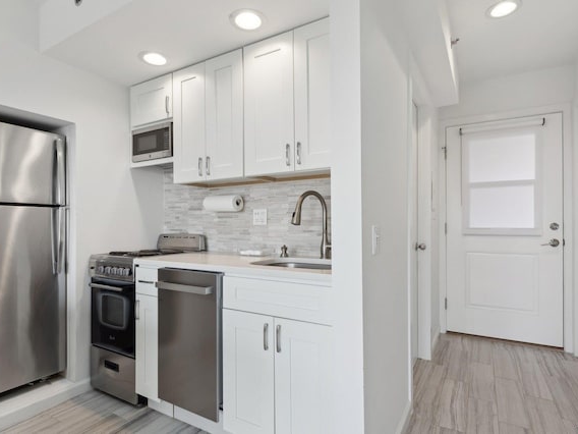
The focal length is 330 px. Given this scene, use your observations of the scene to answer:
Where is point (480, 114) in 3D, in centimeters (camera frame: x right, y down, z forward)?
(186, -99, 311)

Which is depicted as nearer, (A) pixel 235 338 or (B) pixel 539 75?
(A) pixel 235 338

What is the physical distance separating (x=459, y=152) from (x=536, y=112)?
2.26ft

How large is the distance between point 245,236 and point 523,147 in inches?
105

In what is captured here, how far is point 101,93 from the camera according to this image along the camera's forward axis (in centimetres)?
242

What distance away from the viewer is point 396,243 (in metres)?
1.65

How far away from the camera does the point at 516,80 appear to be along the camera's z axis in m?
2.98

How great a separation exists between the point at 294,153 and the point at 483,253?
2373 millimetres

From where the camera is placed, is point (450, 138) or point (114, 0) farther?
point (450, 138)

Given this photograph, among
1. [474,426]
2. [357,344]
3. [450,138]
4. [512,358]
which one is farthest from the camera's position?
[450,138]

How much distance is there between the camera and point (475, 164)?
3172 mm

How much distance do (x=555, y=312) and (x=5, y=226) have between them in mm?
4215

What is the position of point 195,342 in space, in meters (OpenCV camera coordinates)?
(-0.49, 0.66, 1.71)

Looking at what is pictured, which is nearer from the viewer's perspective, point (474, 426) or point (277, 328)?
point (277, 328)

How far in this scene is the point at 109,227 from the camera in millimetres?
2446

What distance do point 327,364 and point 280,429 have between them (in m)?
0.42

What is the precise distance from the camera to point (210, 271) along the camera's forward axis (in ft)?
5.62

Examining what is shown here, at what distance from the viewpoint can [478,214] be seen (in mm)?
3162

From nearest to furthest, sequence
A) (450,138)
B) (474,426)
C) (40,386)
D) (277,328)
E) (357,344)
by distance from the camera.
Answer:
(357,344) → (277,328) → (474,426) → (40,386) → (450,138)

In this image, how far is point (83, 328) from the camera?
2270 millimetres

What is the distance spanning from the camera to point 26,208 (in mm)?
2043

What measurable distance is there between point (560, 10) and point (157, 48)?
2569mm

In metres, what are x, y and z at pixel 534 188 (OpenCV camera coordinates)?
(2.23, -0.25, 2.91)
